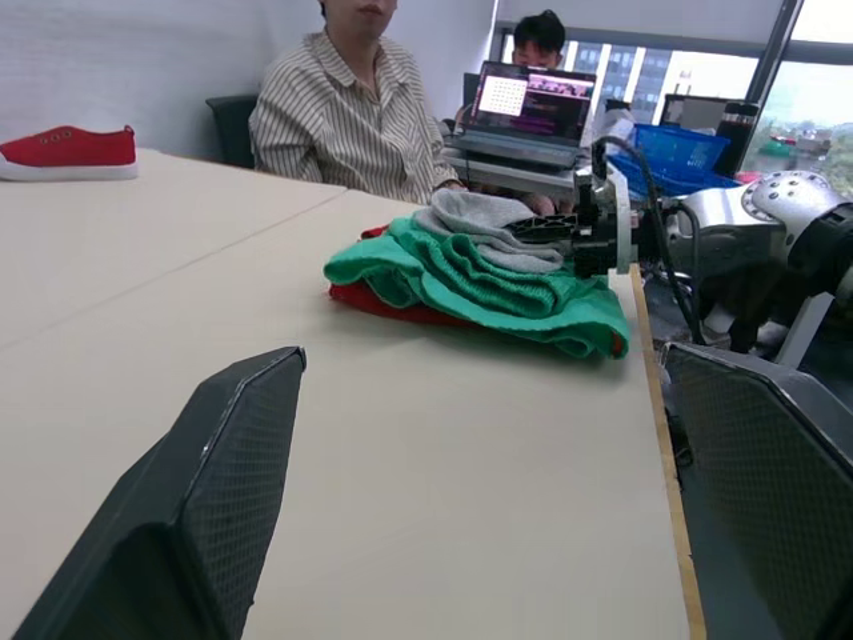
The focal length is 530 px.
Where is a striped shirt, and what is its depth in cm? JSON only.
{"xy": [321, 127], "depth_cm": 98.6}
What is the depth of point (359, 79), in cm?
101.7
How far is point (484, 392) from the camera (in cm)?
32.9
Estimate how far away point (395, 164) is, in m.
1.03
